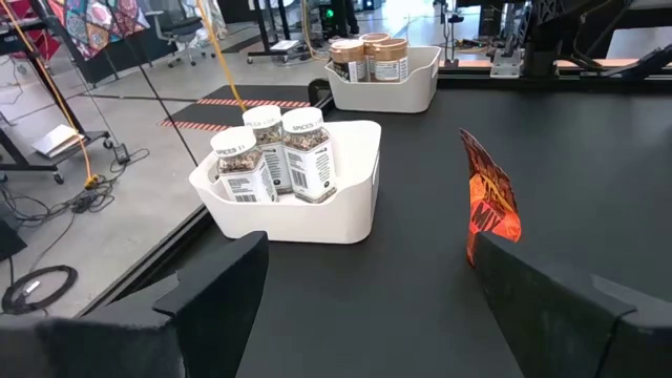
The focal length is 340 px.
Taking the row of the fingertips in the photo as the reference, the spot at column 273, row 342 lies below it.
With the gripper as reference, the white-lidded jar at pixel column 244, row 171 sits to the left.
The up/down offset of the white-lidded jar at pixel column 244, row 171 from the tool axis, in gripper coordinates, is 2 inches down.
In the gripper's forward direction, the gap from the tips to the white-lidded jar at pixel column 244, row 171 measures 10 inches.
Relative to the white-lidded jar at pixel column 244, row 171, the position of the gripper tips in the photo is lower.
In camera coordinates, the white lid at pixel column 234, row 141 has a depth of 14 inches.
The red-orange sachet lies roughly 8 inches from the fingertips.
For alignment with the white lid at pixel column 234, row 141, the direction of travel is left.
